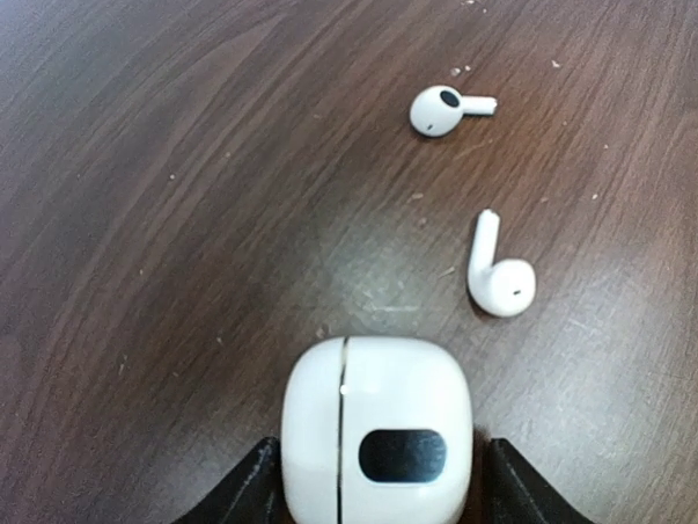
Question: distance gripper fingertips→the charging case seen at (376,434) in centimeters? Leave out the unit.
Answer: 2.3

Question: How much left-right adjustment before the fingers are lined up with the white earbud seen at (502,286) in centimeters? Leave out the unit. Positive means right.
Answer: +3.1

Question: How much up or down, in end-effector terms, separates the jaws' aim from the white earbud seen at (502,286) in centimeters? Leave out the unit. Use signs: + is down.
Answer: -3.9

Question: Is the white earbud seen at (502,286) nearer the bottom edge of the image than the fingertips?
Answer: no

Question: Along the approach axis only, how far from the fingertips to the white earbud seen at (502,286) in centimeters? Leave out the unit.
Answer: 2.4

